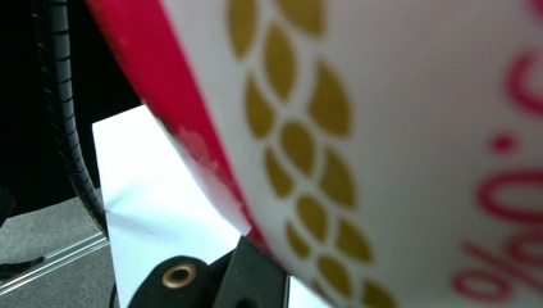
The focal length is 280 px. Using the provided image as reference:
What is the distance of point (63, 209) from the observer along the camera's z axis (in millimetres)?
1272

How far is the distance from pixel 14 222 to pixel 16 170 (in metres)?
0.517

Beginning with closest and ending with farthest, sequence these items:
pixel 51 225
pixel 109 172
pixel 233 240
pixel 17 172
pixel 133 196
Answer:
pixel 233 240 → pixel 133 196 → pixel 109 172 → pixel 17 172 → pixel 51 225

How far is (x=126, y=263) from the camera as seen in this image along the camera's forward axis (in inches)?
7.43

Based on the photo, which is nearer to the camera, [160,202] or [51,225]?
[160,202]

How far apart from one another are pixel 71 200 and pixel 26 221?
0.187 meters

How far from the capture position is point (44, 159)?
0.942 meters

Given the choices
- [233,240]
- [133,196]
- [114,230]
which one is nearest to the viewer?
[233,240]

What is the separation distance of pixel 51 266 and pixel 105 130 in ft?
3.329

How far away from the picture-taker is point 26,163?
923 millimetres

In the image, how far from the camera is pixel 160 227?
0.688 feet

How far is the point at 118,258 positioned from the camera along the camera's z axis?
0.632 ft

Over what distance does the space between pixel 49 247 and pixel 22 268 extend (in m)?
0.101

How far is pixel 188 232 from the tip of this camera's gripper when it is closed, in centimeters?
12.4

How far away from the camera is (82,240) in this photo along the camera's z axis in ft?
3.642

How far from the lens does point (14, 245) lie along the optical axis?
1142 millimetres

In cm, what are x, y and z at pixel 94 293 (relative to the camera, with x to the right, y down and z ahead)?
(-59.3, 46.7, 92.6)

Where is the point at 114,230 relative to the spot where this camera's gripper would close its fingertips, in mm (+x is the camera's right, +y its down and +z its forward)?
(-130, 53, 103)

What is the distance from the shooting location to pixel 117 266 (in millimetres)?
188

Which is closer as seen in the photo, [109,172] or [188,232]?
[188,232]

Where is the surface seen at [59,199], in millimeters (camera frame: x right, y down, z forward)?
(-824, 178, 1075)

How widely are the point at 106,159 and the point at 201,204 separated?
5.65 inches

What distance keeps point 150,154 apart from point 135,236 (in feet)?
0.351

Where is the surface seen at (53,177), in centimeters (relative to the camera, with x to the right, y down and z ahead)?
(-78.8, 8.7, 99.9)

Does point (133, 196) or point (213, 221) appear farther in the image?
point (133, 196)
